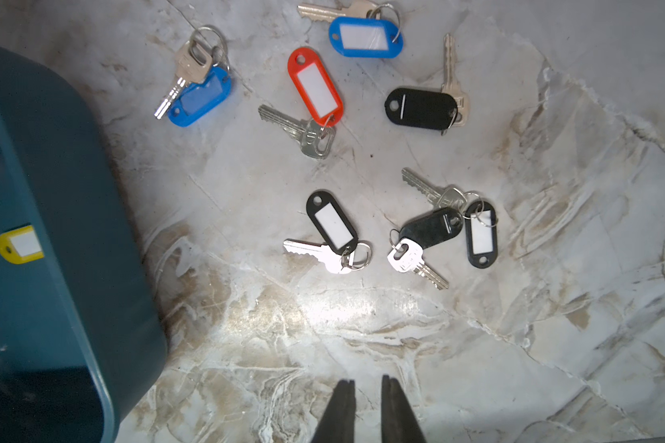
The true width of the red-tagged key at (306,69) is 0.02 m.
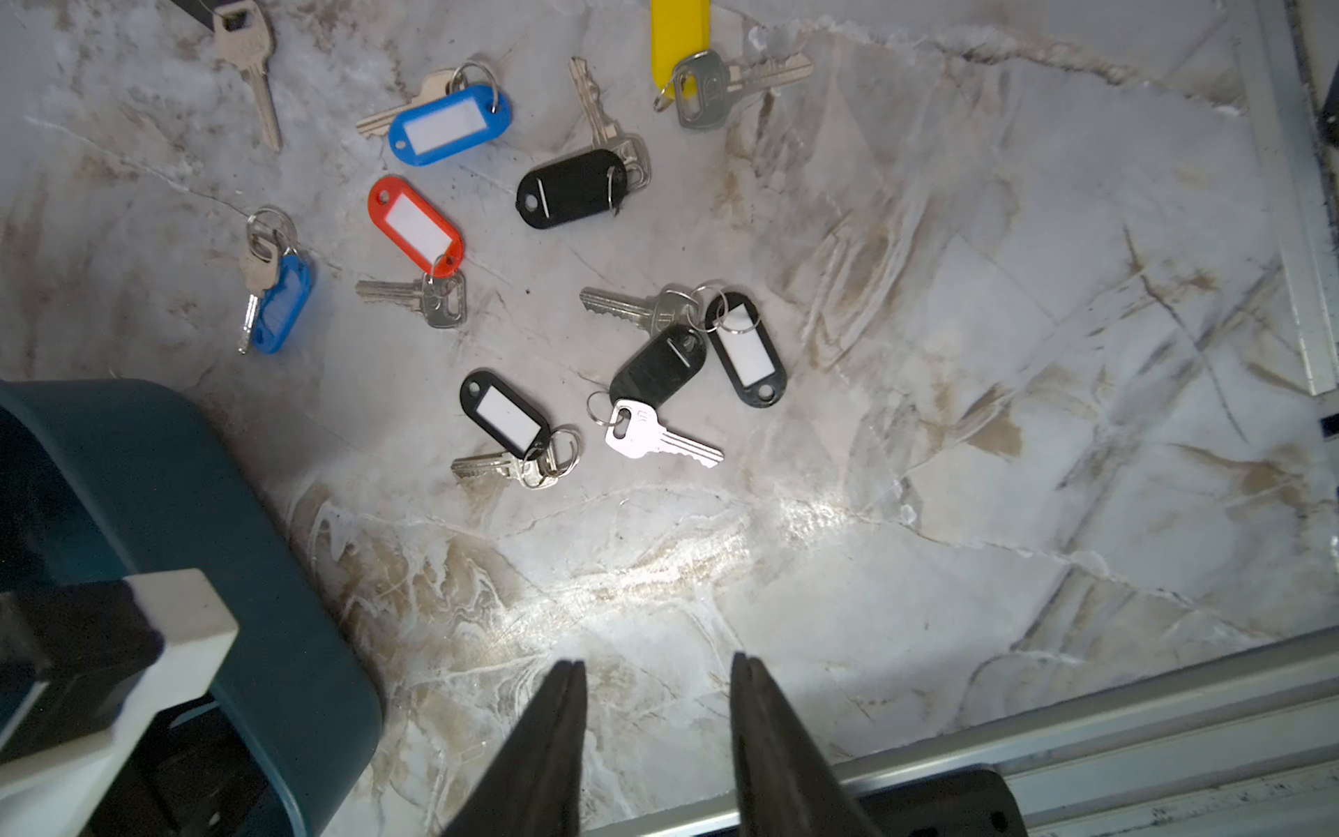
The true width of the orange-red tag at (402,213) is 0.02 m.
